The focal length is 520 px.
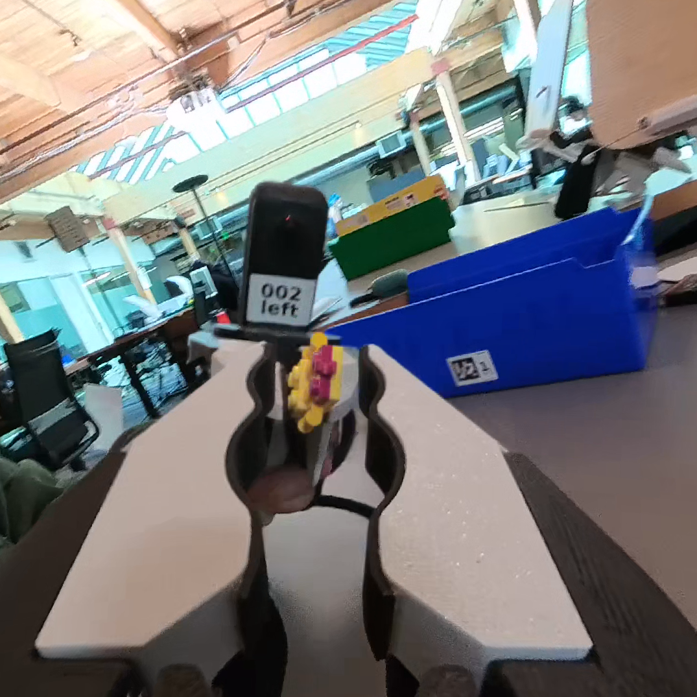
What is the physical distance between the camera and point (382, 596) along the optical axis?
0.226 ft

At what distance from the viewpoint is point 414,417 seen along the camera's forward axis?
0.104 metres

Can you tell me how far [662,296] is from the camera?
52.7 cm

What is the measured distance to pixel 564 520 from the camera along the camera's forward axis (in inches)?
3.17

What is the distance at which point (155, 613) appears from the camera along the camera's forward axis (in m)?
0.063

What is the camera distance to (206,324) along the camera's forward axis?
451.7cm

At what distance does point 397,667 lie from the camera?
0.224m

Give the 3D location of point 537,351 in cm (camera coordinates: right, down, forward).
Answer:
(15.7, 0.7, 45.2)

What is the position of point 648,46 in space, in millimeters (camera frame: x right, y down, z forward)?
(295, -293, 570)

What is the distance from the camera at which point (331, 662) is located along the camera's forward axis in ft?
0.794

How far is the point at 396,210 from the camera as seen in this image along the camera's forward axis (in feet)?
4.053
